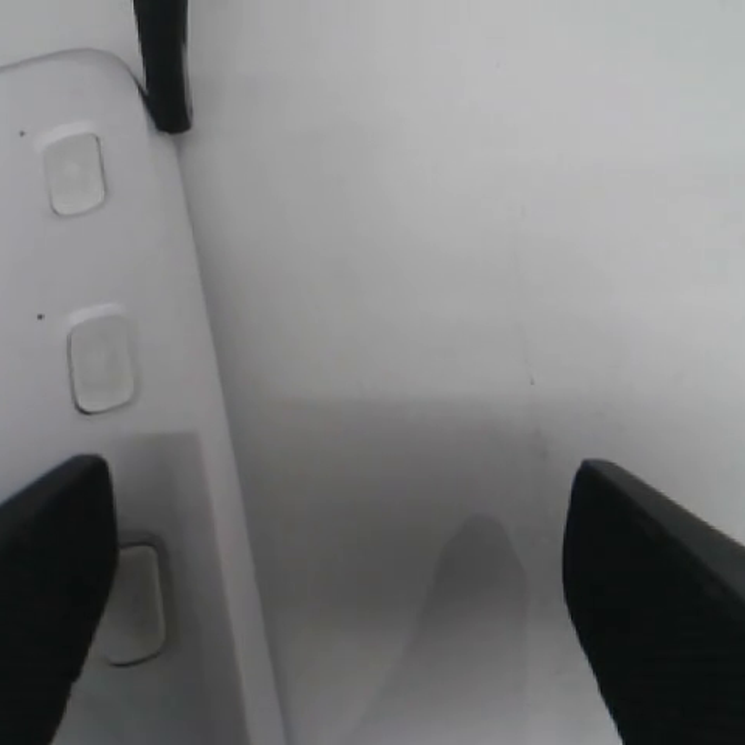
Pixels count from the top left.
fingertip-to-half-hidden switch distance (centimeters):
3
